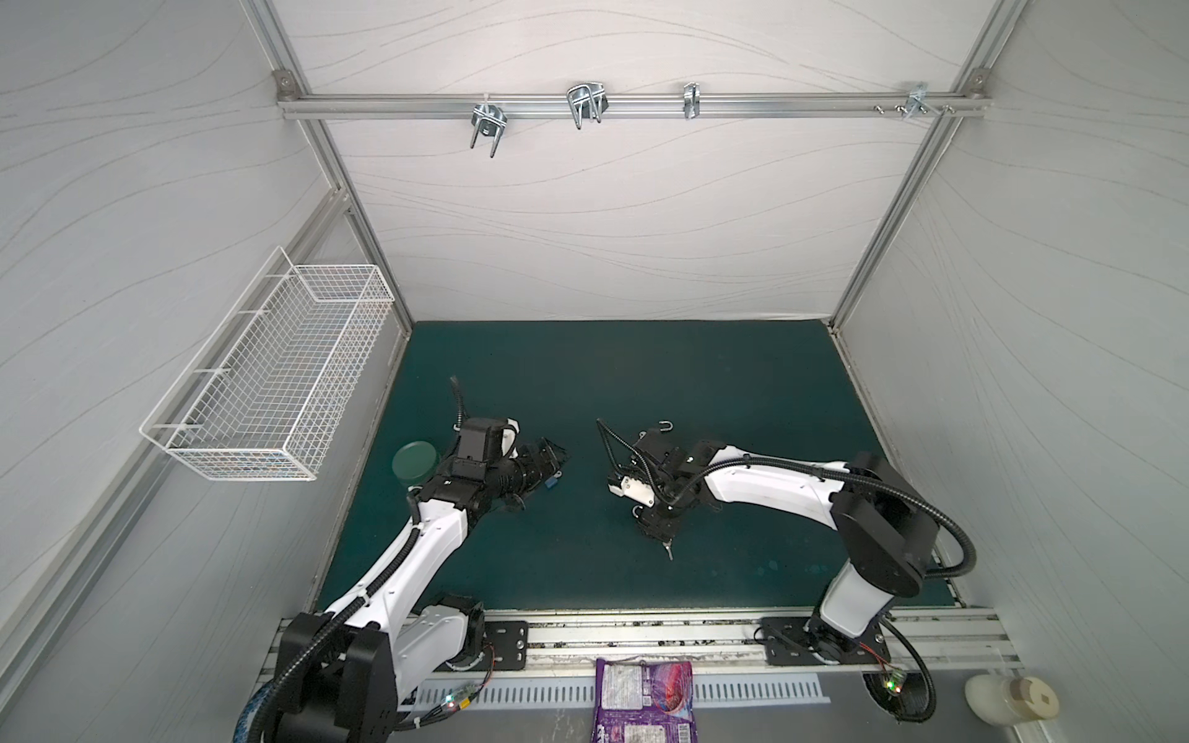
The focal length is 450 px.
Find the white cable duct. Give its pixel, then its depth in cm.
(435, 698), 70.7 cm
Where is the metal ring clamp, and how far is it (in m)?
(692, 106), 0.799 m
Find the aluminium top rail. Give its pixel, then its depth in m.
(291, 106), 0.782 m
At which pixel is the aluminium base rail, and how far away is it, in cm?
(570, 639), 76.5 cm
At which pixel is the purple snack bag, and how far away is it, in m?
(635, 701), 0.686 m
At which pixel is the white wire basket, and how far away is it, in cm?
(268, 395), 69.6 cm
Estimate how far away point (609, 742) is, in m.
0.653
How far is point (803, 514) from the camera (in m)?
0.539
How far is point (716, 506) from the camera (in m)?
0.623
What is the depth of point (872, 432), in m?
1.033
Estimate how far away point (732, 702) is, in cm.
71.3
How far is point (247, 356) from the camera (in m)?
0.670
